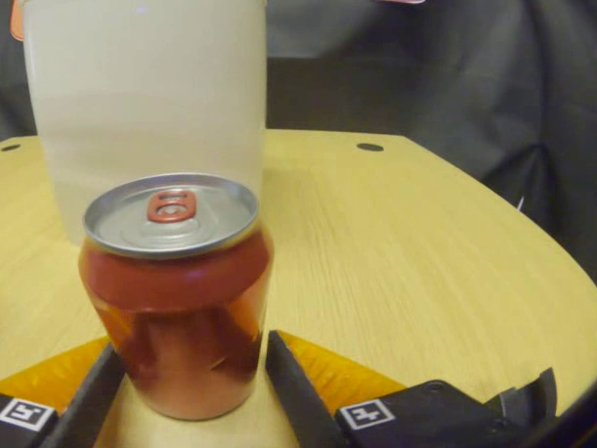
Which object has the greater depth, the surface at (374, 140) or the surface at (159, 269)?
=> The surface at (374, 140)
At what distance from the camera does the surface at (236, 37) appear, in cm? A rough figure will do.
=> 17 cm
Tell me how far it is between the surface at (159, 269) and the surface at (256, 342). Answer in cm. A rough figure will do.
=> 6 cm
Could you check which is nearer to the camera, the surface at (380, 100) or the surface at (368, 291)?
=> The surface at (368, 291)
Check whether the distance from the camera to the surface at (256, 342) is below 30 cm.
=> Yep
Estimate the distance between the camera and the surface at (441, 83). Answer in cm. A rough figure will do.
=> 64 cm
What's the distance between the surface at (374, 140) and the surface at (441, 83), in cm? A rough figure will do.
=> 26 cm
